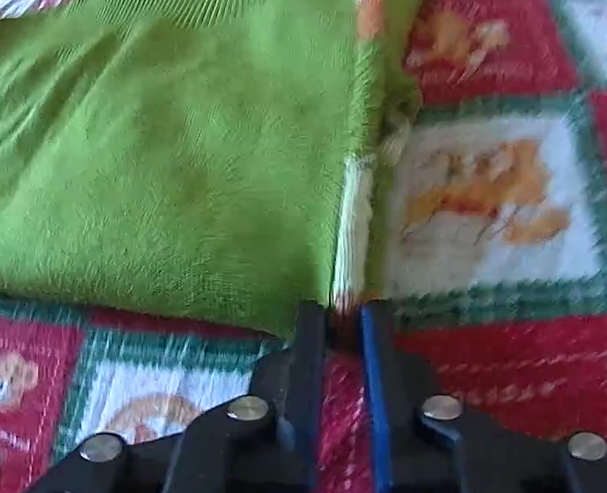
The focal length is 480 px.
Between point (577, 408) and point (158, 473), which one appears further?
point (577, 408)

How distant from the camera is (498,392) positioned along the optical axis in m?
0.118

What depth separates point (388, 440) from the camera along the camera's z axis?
76mm

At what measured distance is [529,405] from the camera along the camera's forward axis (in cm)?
11.4

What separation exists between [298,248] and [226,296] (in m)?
0.027

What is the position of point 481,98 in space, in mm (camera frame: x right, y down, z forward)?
(72, -59, 177)

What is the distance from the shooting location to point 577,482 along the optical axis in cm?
5.8

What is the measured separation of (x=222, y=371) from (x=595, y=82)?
18.6 cm

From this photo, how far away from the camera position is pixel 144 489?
0.070 m

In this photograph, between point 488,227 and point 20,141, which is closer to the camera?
point 488,227

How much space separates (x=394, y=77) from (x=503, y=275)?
85mm

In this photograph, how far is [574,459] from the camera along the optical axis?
0.063m

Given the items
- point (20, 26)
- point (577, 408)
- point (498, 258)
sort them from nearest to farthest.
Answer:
point (577, 408) → point (498, 258) → point (20, 26)

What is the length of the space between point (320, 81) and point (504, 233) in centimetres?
9.6

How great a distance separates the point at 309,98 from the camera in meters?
0.182

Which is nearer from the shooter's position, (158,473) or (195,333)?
(158,473)

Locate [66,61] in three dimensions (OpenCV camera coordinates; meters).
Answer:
(-0.161, -0.118, 0.273)

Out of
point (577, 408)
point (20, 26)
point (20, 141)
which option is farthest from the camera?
point (20, 26)

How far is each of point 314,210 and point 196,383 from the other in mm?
68

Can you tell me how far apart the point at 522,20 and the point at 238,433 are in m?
0.227

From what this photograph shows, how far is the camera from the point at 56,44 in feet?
0.959

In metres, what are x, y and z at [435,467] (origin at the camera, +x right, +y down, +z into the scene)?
(0.021, 0.037, 0.071)

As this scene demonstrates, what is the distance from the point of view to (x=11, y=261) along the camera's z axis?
0.613 feet
